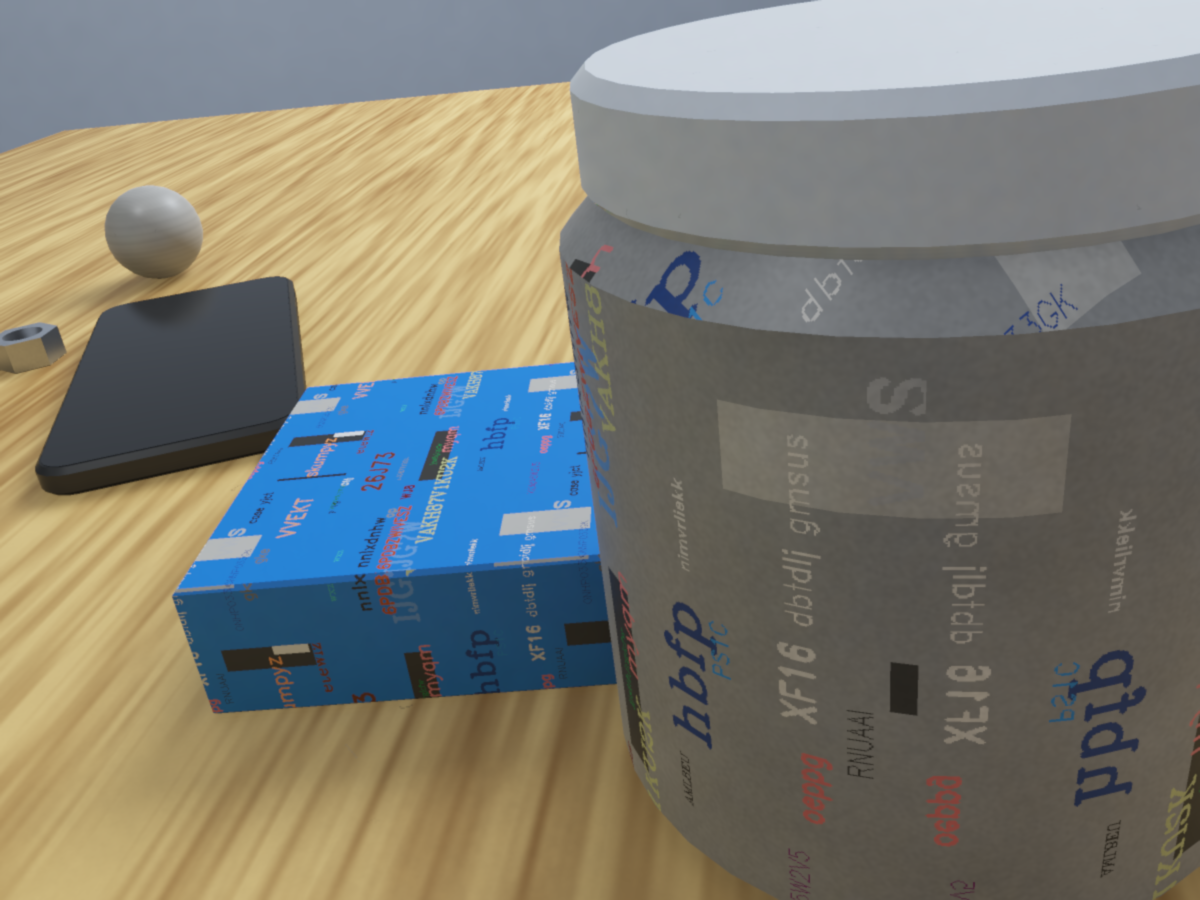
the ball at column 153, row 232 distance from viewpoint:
42 cm.
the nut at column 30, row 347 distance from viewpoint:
36 cm.
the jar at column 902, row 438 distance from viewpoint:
10 cm.
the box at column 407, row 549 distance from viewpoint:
18 cm.
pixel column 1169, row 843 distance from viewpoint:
12 cm.
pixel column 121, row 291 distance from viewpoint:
44 cm.
